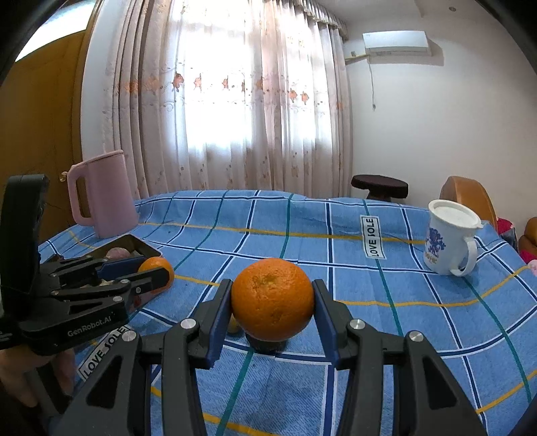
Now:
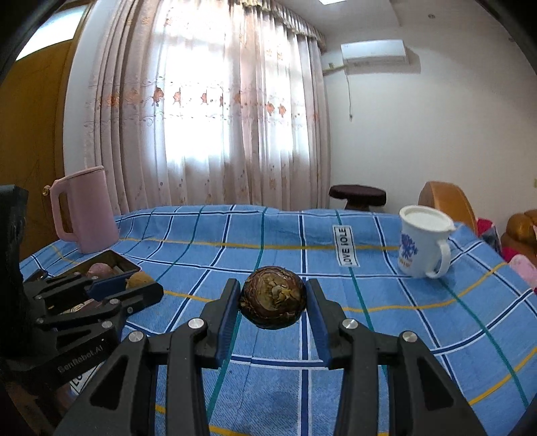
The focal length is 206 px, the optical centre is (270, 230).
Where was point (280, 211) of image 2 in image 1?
[306, 198]
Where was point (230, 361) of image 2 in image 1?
[253, 355]
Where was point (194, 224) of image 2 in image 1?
[217, 209]
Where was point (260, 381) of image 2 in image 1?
[284, 376]
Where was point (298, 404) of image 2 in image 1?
[322, 401]
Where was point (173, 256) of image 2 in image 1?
[195, 241]
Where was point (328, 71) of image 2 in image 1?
[350, 60]
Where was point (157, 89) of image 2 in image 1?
[177, 75]
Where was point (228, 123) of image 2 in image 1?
[250, 109]
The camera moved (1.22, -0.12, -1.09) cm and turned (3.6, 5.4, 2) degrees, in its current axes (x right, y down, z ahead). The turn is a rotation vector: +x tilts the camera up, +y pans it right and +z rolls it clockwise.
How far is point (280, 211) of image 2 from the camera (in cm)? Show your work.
Same point in image 1: (306, 198)
Lens distortion: small
Without the rotation = (306, 198) rotated by (-3.6, -5.4, -2) degrees = (285, 211)
Shift in x = 285 − 280 = 5 px, too small to triangulate
Estimated depth ≈ 42.6 cm
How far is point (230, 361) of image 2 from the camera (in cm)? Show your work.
Same point in image 1: (253, 355)
Lens distortion: too large to triangulate
Estimated depth ≈ 16.8 cm
